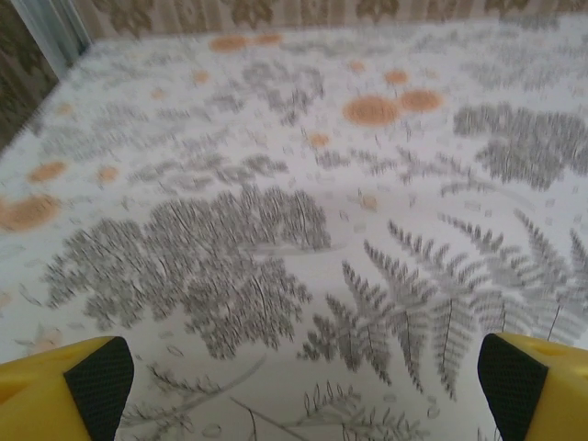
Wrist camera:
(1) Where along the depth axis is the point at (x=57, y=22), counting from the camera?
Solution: Maybe 38.4 cm.
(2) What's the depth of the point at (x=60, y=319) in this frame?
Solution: It's roughly 17.6 cm from the lens.
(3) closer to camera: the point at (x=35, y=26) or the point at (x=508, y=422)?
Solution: It's the point at (x=508, y=422).
